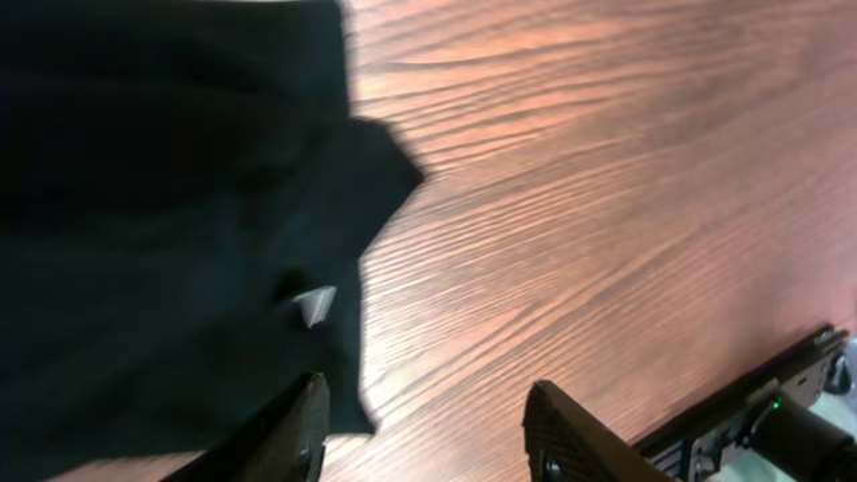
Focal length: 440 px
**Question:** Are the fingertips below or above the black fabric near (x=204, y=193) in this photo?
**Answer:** below

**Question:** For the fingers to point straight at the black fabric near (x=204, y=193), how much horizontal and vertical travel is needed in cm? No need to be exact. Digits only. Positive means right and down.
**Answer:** [-10, -1]

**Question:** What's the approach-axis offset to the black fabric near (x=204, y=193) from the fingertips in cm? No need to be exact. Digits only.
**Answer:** 10

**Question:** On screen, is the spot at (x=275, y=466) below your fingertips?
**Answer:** yes

